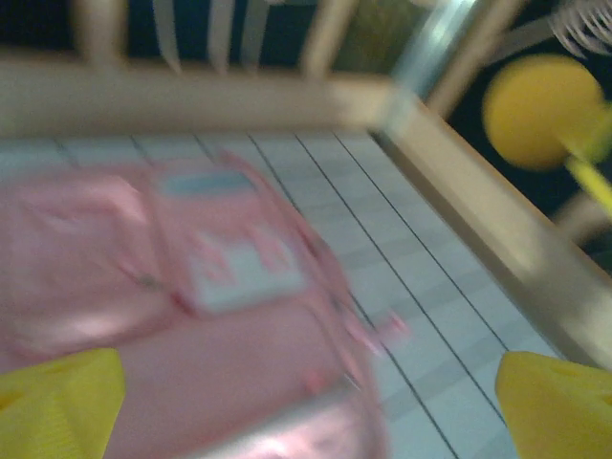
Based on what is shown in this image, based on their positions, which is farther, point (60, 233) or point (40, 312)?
point (60, 233)

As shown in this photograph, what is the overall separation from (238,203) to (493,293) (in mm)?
484

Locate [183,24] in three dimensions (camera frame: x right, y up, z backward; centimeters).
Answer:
(-16.7, 28.5, -51.6)

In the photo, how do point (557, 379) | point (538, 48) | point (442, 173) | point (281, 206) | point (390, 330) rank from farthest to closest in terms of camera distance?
point (442, 173) > point (538, 48) > point (390, 330) > point (281, 206) > point (557, 379)

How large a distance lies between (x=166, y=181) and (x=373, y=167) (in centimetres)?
49.0

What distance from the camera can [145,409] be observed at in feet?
0.845

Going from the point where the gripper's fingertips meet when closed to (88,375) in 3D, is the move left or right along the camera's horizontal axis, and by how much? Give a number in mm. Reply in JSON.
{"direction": "left", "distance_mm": 48}

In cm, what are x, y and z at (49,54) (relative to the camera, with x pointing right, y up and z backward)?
(-31.8, 22.0, -46.7)

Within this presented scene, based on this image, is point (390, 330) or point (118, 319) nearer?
point (118, 319)

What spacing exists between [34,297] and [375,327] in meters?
0.386

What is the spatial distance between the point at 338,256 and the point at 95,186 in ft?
1.128

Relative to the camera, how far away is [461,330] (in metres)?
0.563

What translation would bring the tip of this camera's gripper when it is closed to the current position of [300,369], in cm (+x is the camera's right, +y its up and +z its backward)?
(-0.4, -7.9, -21.8)

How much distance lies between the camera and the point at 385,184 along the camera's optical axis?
2.474ft

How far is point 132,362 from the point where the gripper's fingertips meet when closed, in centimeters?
22.9

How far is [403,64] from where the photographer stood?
0.787 m

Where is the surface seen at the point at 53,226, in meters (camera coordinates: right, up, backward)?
(-0.214, 0.005, -0.319)

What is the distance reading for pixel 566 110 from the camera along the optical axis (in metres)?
0.617

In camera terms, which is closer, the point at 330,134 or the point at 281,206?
the point at 281,206

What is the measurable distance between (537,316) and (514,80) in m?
0.419

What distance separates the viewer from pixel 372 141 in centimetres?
85.1

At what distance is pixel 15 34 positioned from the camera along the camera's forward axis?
17.18 inches

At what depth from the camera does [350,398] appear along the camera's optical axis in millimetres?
307

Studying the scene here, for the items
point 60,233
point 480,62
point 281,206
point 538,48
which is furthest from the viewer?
point 480,62

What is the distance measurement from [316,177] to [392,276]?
8.97 inches

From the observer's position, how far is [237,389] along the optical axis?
0.285 metres

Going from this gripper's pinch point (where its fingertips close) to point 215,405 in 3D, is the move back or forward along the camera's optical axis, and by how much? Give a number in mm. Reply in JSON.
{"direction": "forward", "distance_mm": 179}
